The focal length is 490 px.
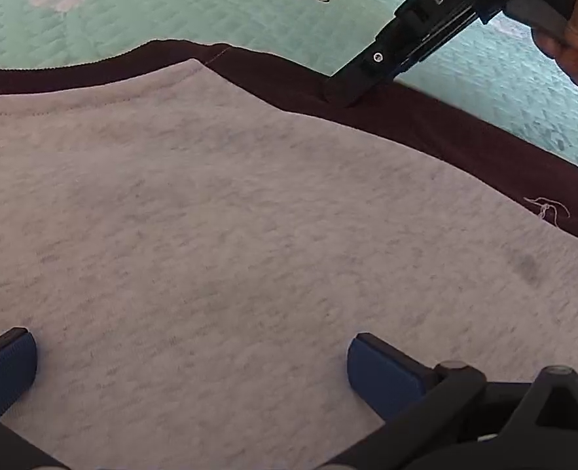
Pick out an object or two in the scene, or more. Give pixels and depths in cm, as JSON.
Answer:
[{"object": "grey-and-maroon sweatshirt", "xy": [173, 219], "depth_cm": 16.7}, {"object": "dark maroon sleeve", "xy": [428, 127], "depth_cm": 23.8}]

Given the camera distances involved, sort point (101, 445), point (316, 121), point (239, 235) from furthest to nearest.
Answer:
point (316, 121) > point (239, 235) > point (101, 445)

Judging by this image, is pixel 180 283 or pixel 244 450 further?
pixel 180 283

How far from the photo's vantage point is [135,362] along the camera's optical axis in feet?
0.42

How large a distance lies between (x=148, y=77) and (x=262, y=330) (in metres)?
0.13

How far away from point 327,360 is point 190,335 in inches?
1.66

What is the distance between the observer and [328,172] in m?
0.20

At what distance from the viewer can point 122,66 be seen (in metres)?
0.21

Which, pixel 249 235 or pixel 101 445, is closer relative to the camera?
pixel 101 445

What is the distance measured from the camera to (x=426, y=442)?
7.5 centimetres

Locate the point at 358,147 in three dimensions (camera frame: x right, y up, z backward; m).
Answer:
(0.032, 0.039, -0.216)

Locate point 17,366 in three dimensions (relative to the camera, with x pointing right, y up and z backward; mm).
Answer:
(-67, -34, -106)

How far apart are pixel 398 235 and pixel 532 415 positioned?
0.12 m

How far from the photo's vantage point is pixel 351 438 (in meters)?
0.13

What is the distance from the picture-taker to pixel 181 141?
0.19m

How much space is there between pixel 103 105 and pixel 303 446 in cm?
16.0

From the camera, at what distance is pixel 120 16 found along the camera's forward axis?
11.91 inches

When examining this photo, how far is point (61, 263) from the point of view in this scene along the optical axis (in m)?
0.14
